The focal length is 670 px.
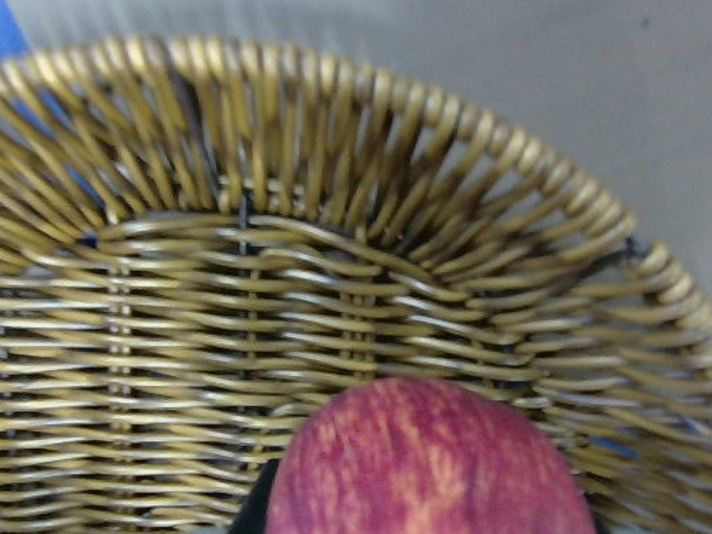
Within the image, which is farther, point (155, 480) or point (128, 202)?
point (155, 480)

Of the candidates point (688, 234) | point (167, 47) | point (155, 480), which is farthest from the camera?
point (155, 480)

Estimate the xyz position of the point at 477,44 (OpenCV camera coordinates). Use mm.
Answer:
(28, -52, 156)

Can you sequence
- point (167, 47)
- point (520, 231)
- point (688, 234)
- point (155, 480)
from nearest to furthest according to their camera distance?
point (167, 47)
point (520, 231)
point (688, 234)
point (155, 480)

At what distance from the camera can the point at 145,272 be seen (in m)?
0.172

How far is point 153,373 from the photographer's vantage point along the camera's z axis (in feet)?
0.589

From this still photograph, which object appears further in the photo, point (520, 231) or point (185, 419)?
point (185, 419)

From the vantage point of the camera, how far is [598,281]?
0.499 feet

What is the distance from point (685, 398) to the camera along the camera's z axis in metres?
0.150

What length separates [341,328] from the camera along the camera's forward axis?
17.1cm

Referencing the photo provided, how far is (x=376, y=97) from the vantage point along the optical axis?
4.85 inches

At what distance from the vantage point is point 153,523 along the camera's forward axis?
0.619 feet

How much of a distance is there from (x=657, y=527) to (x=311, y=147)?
0.431 ft

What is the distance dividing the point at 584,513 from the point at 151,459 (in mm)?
121

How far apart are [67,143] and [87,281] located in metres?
0.043

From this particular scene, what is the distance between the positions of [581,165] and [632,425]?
0.065 m

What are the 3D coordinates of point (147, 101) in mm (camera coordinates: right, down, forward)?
(-41, -33, 132)

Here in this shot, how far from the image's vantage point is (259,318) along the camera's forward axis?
0.567 feet

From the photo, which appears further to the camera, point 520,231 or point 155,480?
point 155,480

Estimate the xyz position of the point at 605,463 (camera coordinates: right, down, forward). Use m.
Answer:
(0.066, 0.052, 0.175)

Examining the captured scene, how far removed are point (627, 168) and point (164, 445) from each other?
0.142 meters

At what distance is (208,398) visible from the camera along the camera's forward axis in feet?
0.581

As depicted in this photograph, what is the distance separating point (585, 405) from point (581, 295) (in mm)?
35
